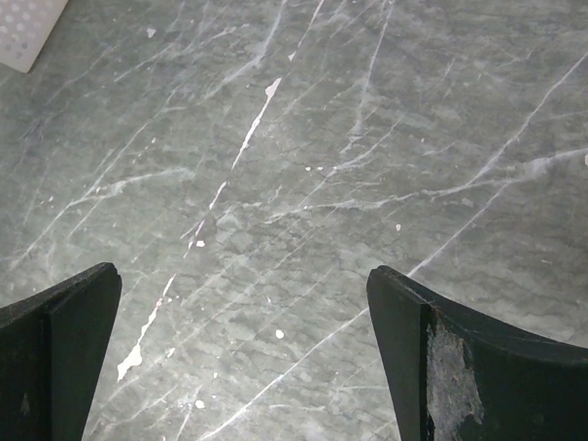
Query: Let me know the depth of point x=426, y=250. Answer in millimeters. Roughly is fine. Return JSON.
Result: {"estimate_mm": 336}
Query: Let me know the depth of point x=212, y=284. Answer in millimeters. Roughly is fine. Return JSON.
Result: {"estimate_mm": 379}
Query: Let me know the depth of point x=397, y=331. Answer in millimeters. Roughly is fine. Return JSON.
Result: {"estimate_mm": 120}
